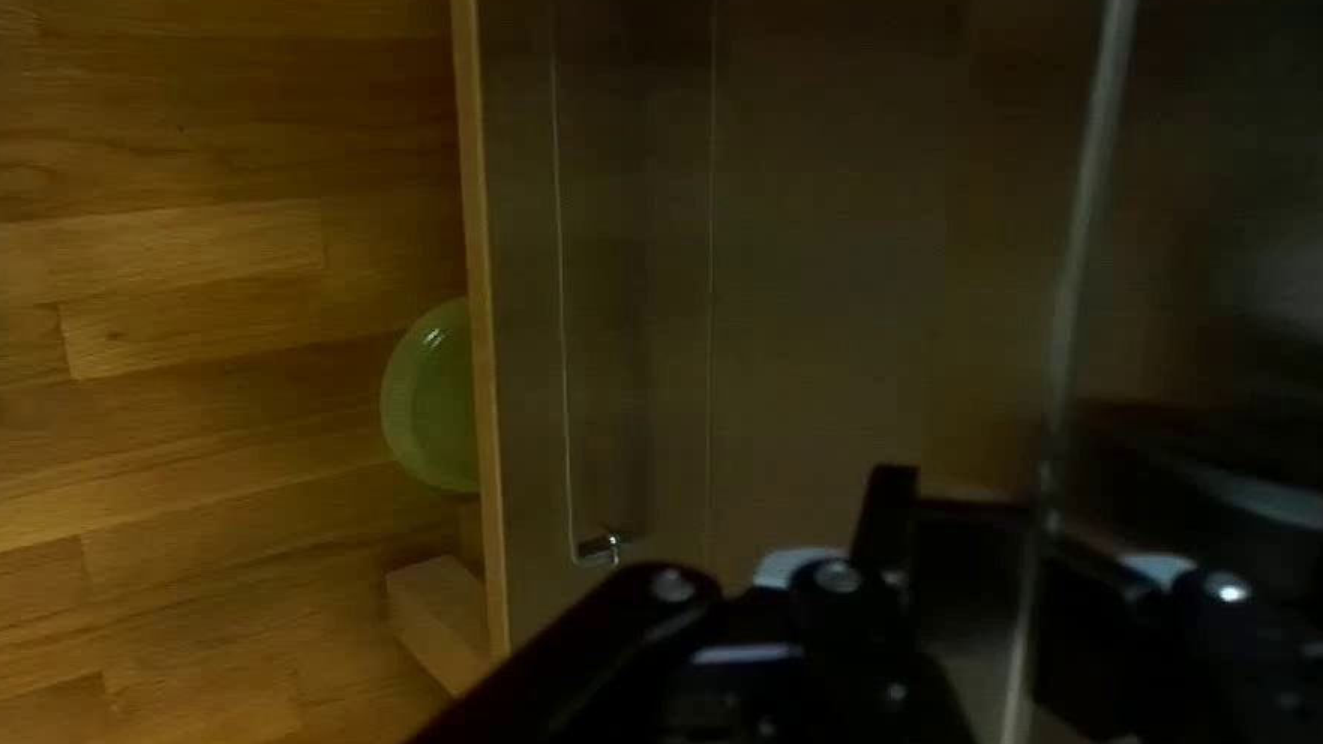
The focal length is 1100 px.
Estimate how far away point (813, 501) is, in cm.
48.3
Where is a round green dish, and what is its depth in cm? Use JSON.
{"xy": [428, 419], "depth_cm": 92.9}
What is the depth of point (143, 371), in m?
0.789
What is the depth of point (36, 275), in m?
0.729
